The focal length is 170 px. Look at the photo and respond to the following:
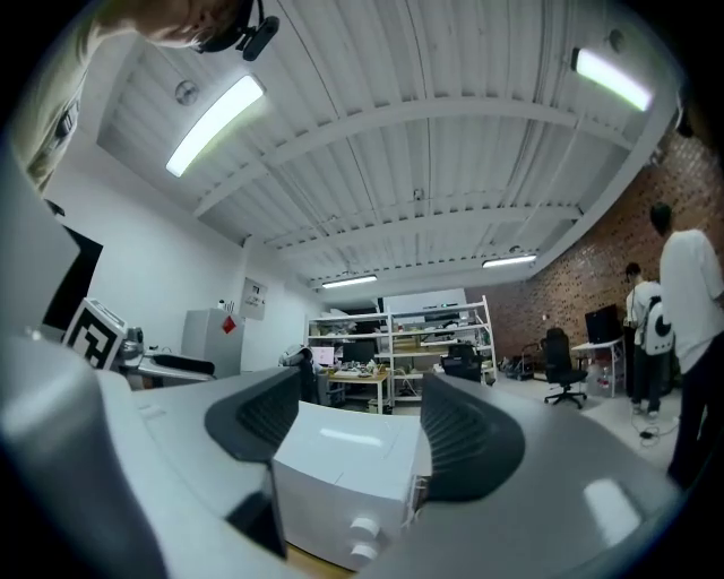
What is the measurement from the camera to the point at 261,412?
0.054 m

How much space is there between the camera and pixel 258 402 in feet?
0.175

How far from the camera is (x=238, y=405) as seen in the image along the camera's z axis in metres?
0.044
